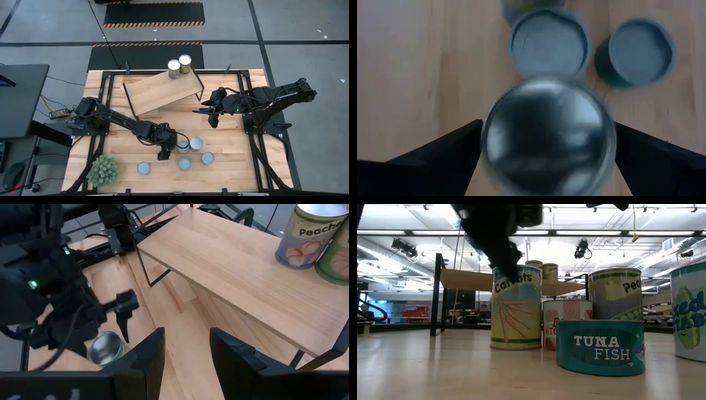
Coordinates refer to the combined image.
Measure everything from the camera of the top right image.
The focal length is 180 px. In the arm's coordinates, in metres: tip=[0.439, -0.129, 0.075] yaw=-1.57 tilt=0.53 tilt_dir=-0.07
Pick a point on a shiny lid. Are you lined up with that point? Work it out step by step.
Shiny lid: pixel (548, 133)
Spot straight below the gripper: (549, 130)
Offset right in the picture ≈ -0.004 m
Offset up in the picture ≈ -0.001 m
Picture right, in the arm's axes = (cos(yaw), sin(yaw)) = (cos(-1.57), sin(-1.57)) = (0.001, -1.000)
Picture up, in the arm's axes = (-sin(yaw), cos(yaw)) = (1.000, 0.001)
Move = offset right × picture right + offset up × picture up = -0.004 × (0.001, -1.000) + (-0.001) × (1.000, 0.001) = (-0.001, 0.004) m
Target = tip + move = (0.439, -0.129) + (-0.001, 0.004) = (0.438, -0.125) m
Distance to move = √((-0.001)² + 0.004²) = 0.004 m
Lined up (within 0.02 m)? 0.004 < 0.02, so yes
